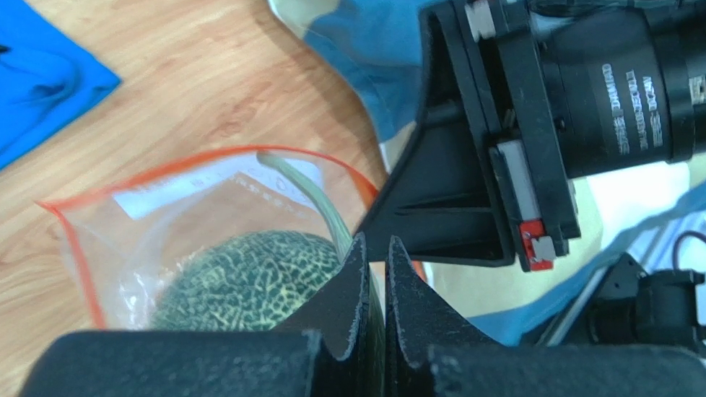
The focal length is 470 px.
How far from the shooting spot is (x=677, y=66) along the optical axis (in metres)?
0.131

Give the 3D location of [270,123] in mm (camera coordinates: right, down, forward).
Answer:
(-86, -80, 499)

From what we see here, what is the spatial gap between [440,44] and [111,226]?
0.371 m

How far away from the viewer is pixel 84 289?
1.335ft

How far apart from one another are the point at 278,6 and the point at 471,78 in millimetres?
399

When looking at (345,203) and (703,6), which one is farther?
(345,203)

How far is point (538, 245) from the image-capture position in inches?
6.22

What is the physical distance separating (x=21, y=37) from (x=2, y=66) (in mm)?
36

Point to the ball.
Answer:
(245, 281)

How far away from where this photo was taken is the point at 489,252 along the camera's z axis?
0.610 ft

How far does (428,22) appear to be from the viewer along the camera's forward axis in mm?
153

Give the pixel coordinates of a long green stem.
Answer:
[332,217]

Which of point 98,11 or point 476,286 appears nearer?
point 476,286

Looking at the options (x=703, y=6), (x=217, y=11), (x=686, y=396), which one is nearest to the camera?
(x=686, y=396)

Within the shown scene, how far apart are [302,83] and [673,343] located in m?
0.444

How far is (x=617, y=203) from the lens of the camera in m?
0.411

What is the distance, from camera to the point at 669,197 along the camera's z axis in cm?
44.5

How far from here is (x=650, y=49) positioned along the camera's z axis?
5.28 inches

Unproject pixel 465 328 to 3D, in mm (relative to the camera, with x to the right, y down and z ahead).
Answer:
(20, 23, 82)
